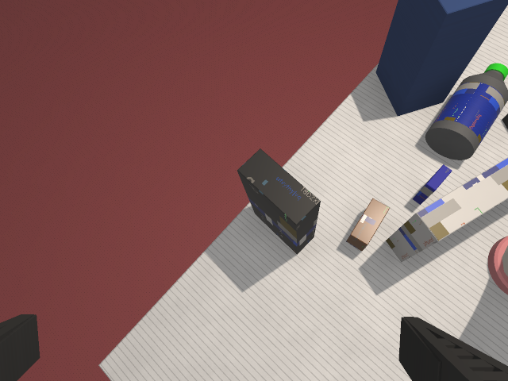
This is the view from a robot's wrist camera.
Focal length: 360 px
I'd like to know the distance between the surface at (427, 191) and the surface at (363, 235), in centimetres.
roughly 11 cm
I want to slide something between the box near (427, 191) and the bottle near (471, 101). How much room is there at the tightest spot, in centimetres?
roughly 5 cm
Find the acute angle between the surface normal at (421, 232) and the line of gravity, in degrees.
roughly 90°
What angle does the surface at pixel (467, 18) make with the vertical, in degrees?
roughly 0°
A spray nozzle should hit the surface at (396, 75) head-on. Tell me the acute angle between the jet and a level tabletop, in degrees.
roughly 0°
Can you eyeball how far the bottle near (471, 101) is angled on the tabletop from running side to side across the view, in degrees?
roughly 52°
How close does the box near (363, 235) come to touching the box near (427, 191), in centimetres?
roughly 5 cm
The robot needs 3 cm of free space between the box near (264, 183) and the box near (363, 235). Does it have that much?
yes
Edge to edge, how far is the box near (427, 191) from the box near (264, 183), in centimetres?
roughly 16 cm
